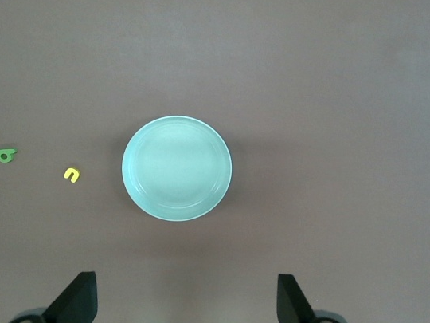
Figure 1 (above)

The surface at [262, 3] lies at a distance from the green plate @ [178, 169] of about 33 cm.
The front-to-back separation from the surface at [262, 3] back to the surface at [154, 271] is 10 cm.
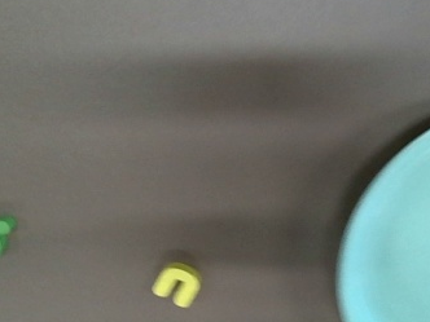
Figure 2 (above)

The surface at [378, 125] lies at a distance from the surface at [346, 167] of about 3 cm.
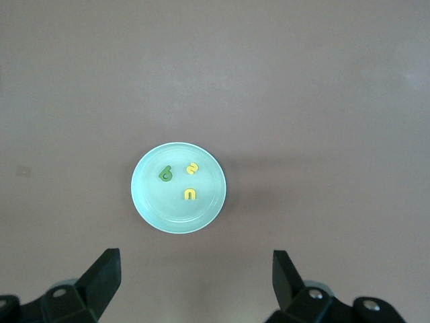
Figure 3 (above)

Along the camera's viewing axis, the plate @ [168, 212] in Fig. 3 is 57 cm out.
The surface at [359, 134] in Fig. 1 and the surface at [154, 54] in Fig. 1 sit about 41 cm from each other.
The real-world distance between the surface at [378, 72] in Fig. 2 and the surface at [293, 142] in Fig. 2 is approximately 6 cm.
